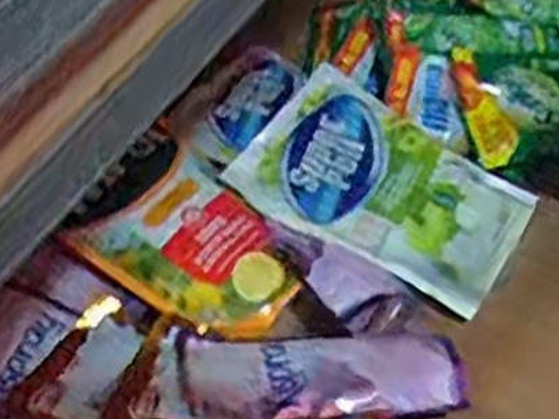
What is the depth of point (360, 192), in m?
0.753
